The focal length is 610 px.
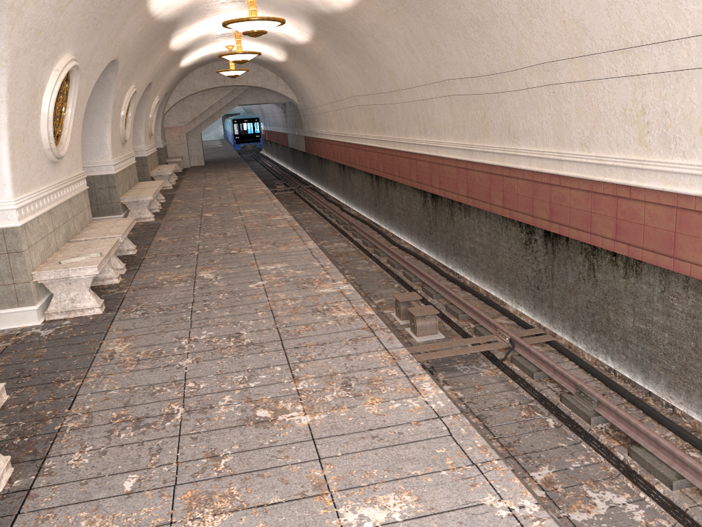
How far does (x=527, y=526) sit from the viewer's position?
265 centimetres

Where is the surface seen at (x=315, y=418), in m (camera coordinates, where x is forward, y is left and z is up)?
(3.72, 0.22, -0.95)

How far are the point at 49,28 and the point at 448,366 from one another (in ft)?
17.9

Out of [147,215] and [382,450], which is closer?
[382,450]

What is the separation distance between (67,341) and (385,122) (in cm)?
923

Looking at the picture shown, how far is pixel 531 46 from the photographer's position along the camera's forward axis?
6557mm

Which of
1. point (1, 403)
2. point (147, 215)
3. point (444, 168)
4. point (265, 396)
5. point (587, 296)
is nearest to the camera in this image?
point (1, 403)

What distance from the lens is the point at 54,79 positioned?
21.3ft

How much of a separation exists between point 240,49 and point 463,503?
13210mm

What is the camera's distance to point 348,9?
1044cm

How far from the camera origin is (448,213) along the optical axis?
34.5 ft

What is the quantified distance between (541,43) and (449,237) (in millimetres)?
4643

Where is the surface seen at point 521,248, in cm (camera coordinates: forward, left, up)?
(808, -226, 20)

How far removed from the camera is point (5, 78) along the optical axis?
17.0ft

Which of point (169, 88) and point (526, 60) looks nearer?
point (526, 60)

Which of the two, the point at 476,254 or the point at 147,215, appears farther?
the point at 147,215

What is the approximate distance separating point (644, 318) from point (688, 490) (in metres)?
1.83

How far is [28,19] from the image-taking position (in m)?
5.18

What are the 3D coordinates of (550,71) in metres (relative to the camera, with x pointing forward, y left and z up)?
(6.46, -2.12, 2.04)

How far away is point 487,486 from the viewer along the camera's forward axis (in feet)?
9.67

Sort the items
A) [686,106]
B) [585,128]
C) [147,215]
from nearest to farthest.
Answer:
[686,106], [585,128], [147,215]

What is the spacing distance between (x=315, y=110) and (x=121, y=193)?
10.7m

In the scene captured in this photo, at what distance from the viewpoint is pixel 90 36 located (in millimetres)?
7361
